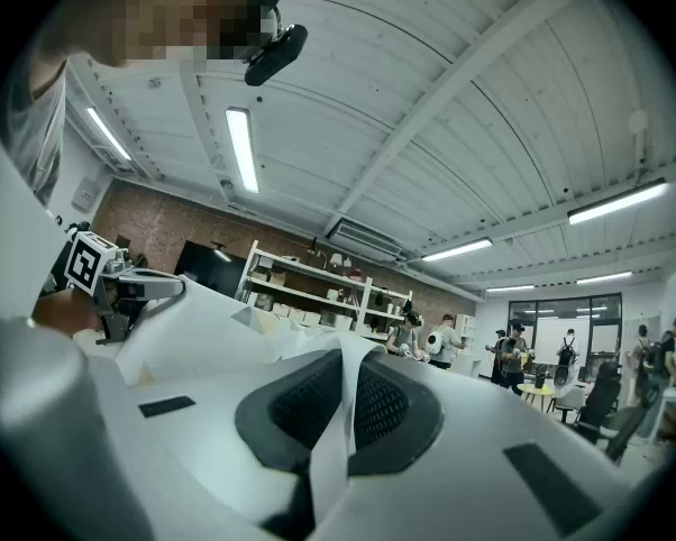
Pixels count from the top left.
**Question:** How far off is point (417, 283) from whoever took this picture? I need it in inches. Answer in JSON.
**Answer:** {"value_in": 161.4}

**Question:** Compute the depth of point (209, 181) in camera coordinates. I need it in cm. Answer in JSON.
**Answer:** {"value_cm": 247.9}

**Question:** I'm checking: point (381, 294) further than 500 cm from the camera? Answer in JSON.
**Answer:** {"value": false}

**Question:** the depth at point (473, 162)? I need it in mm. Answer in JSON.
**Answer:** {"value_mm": 1183}

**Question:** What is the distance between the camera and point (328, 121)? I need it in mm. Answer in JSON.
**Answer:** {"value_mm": 1254}

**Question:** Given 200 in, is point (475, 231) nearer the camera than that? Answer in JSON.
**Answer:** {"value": true}

